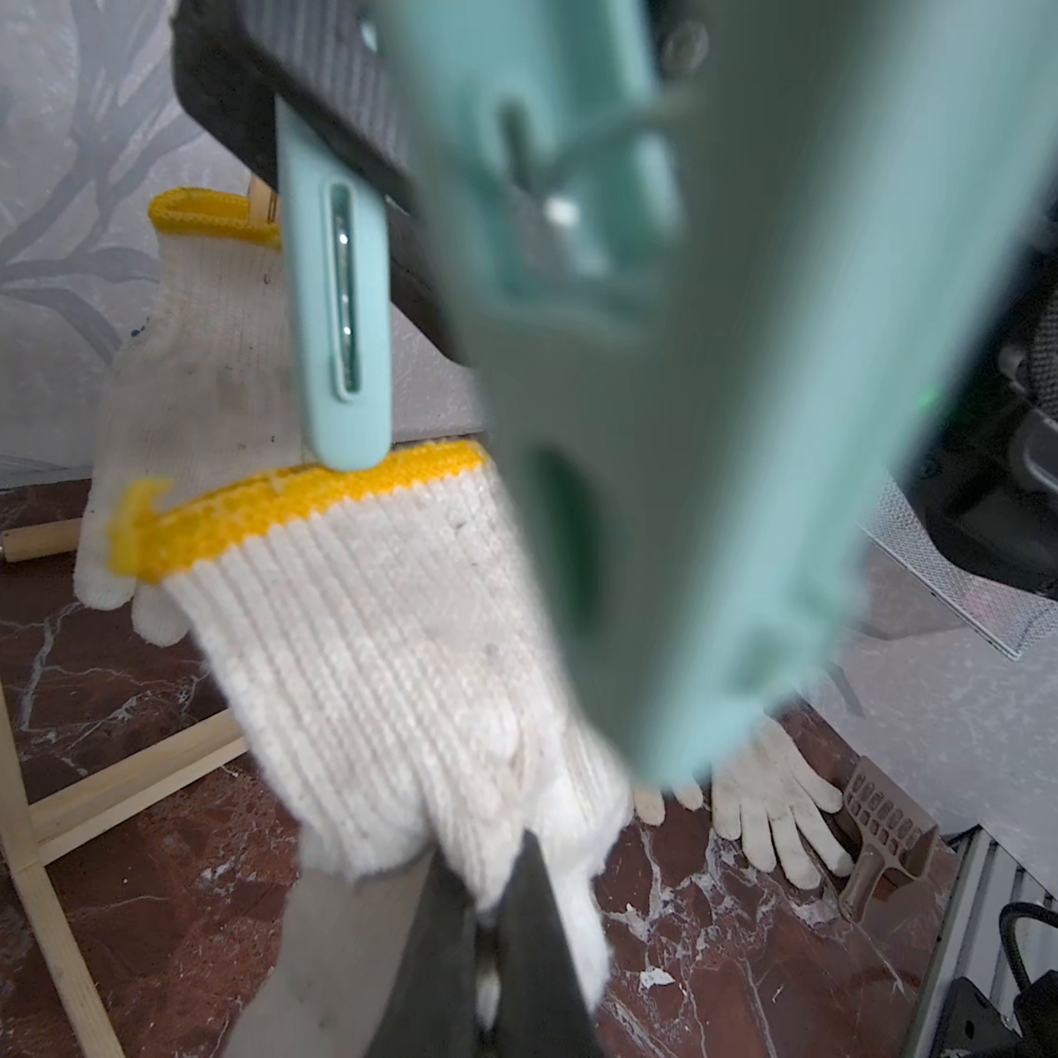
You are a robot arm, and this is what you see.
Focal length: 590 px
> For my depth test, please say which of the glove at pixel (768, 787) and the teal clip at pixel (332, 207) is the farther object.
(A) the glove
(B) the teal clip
(A)
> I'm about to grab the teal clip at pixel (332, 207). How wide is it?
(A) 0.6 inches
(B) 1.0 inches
(A)
